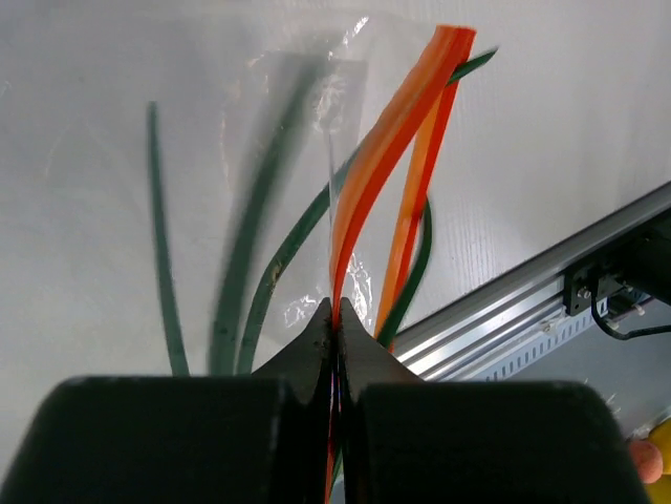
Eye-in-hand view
the zip-top bag @ column 315, row 105 camera range: 24.7 cm
the spot at column 428, row 221 observed depth: 32.2 cm
extra depth of the spot at column 273, row 226 over the spot at column 56, row 173: 6.2 cm
